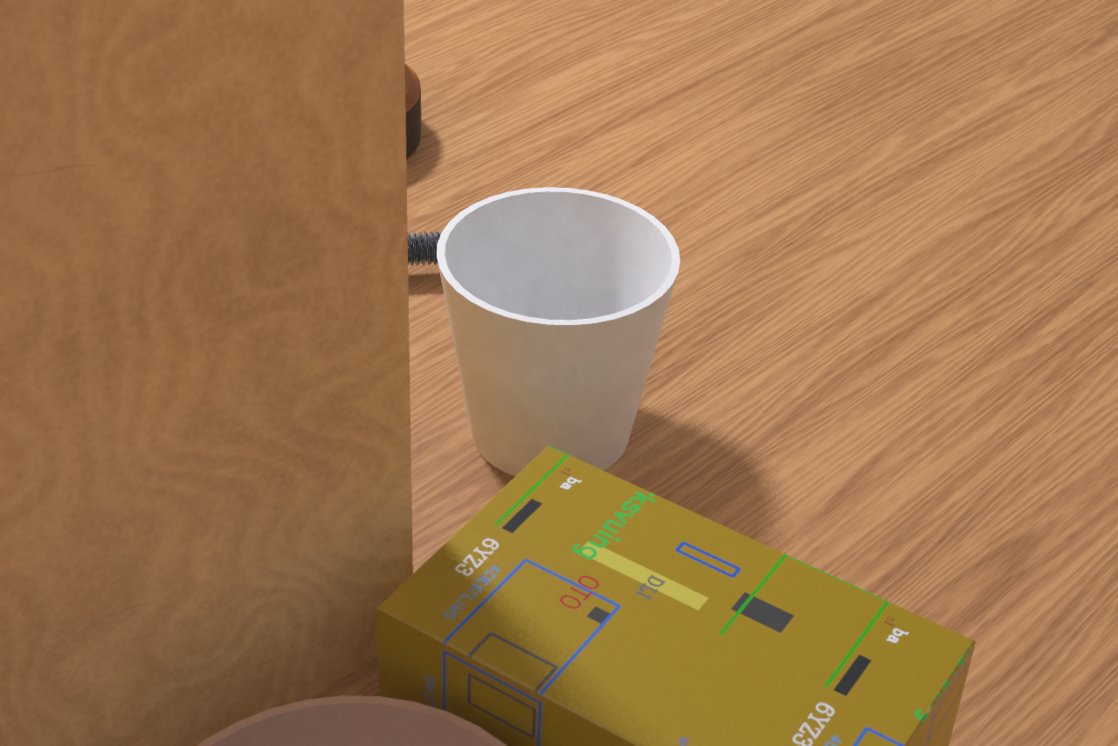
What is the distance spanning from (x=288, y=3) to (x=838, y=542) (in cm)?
32.2

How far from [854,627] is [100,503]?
0.23 meters

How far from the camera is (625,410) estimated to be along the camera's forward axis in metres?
0.68

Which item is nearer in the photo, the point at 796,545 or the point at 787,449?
the point at 796,545

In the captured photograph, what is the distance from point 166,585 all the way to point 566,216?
0.24 metres

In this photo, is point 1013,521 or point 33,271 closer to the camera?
point 33,271

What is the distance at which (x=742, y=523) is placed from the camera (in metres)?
0.68

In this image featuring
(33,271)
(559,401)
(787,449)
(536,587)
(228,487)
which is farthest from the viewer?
(787,449)

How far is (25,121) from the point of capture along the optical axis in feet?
1.36

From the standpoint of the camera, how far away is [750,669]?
1.771 feet

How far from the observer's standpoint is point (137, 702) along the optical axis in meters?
0.54

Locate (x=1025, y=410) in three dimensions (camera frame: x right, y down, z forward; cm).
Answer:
(19.3, 1.6, 73.7)

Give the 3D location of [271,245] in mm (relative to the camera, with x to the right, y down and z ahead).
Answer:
(-79, -35, 486)

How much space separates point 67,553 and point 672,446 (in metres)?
0.28

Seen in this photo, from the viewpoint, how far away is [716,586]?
0.57 meters

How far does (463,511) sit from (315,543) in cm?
12.0

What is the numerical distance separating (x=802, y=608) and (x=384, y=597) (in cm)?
14.1

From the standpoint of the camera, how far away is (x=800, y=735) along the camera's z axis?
0.52 metres

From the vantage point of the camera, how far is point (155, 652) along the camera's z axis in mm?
538

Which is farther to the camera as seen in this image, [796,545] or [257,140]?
[796,545]

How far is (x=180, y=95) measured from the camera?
441 mm

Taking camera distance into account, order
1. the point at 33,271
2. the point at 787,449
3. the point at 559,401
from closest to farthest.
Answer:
the point at 33,271, the point at 559,401, the point at 787,449

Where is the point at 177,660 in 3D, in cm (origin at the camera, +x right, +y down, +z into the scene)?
(-11.7, 8.8, 54.7)
